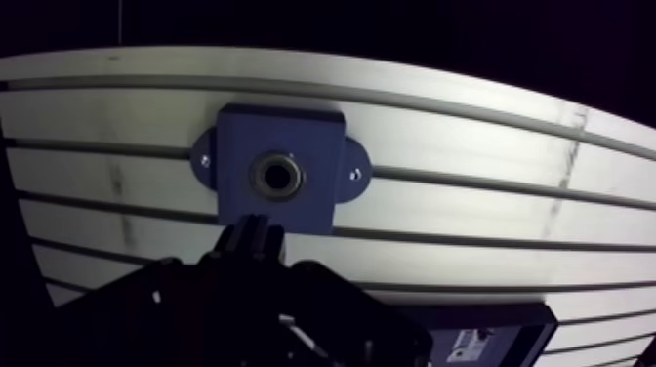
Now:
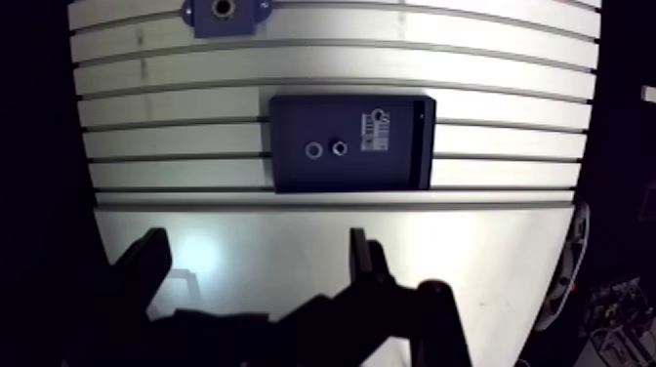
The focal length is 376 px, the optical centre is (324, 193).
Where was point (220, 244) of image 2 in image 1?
out of view
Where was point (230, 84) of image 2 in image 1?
hidden
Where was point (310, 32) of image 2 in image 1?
[422, 224]
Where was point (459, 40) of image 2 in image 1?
[604, 236]
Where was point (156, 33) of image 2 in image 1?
[145, 180]
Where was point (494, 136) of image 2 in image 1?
[591, 330]
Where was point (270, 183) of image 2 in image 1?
out of view
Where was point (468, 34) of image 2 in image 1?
[616, 228]
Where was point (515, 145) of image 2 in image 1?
[606, 335]
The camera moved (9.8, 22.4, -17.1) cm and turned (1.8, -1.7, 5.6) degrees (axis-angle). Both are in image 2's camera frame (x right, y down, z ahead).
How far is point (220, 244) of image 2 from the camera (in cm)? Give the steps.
Same point in image 1: out of view, so can't triangulate
Depth by eye ~ 54.7 cm
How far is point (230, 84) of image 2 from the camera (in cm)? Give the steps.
Same point in image 1: hidden, so can't triangulate
Depth by eye ~ 46.7 cm
